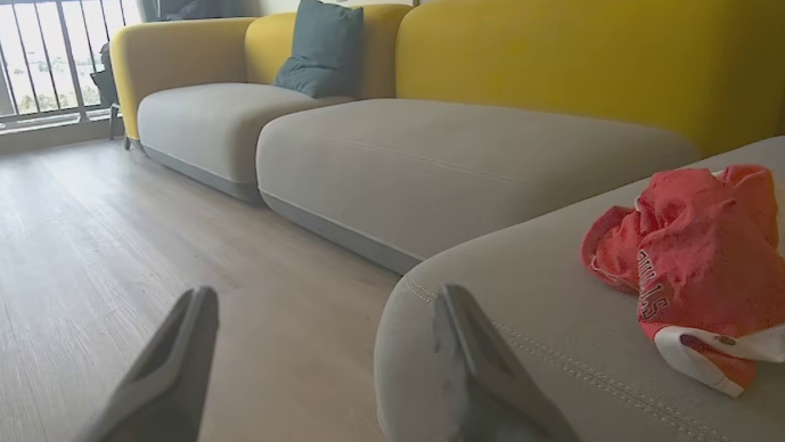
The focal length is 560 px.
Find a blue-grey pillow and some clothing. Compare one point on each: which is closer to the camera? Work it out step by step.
Blue-grey pillow: pixel (323, 66), depth ≈ 195.2 cm
Clothing: pixel (681, 248), depth ≈ 43.3 cm
Comparison: 43.3 < 195.2
Answer: clothing
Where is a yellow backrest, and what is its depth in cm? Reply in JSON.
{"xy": [661, 55], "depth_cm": 119.1}
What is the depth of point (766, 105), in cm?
119.6
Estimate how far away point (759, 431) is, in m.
0.380
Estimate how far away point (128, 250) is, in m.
1.655
